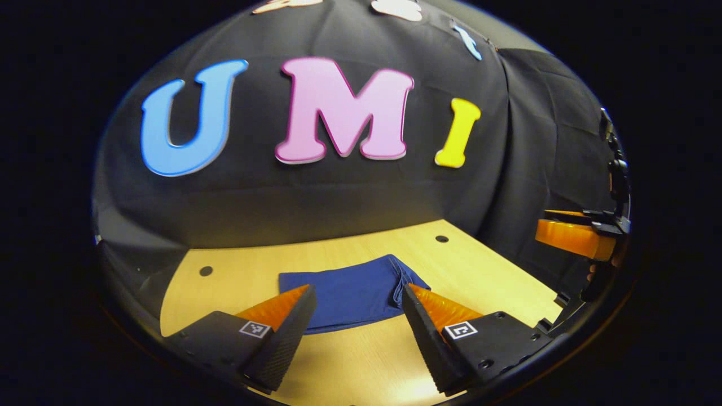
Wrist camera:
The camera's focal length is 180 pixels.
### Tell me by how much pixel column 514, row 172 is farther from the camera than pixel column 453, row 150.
about 0.096 meters

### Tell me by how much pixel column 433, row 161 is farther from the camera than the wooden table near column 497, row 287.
about 0.194 meters

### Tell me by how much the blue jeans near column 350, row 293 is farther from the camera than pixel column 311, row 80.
about 0.091 meters

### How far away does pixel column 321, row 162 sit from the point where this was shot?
about 0.432 meters

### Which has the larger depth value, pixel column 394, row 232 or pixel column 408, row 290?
pixel column 394, row 232

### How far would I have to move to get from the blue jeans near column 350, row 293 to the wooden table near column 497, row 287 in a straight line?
about 0.417 meters

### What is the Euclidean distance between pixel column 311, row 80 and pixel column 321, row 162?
about 0.237 meters

